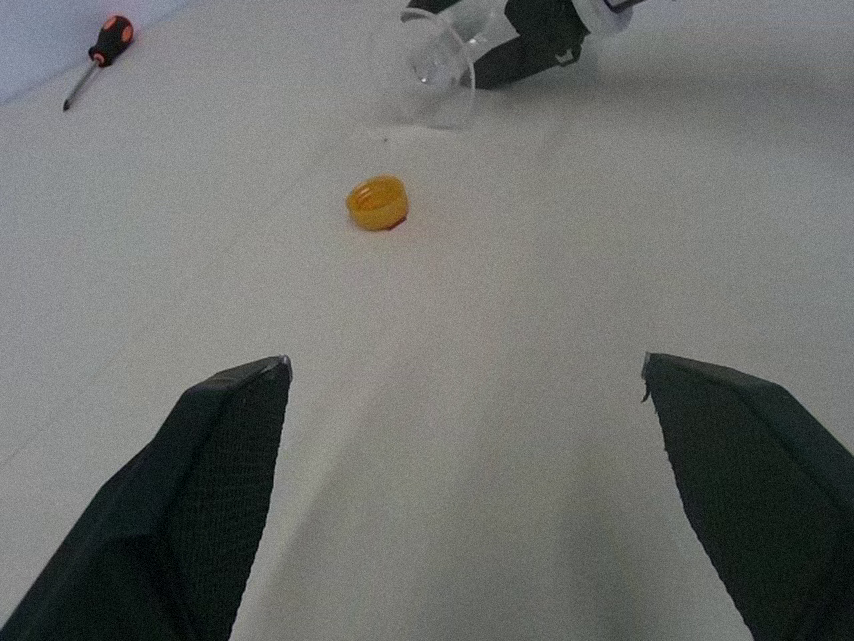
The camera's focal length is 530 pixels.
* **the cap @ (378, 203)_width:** 0.032 m
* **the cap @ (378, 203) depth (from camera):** 0.285 m
